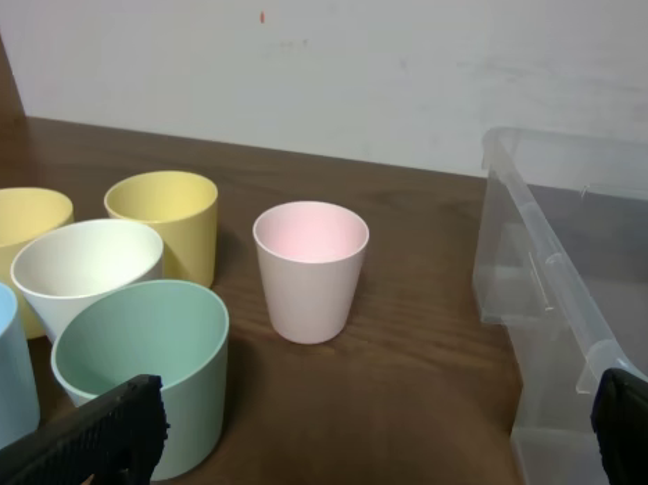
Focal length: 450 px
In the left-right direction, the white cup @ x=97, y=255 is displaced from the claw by eighteen centimetres left.
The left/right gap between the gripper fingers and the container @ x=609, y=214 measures twenty-one centimetres right.
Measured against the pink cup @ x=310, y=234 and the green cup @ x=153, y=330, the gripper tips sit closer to the green cup.
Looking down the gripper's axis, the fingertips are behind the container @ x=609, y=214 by twenty-nine centimetres.
